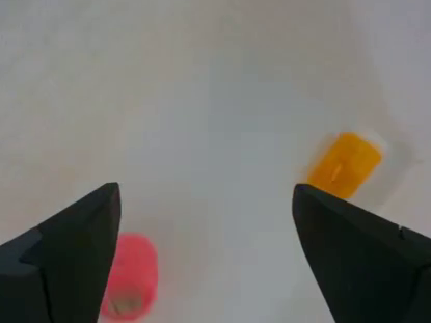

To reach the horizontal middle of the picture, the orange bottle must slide left.
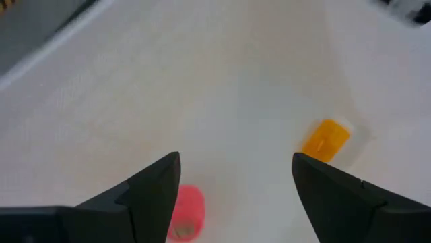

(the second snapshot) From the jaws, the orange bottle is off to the right as seen in the photo.
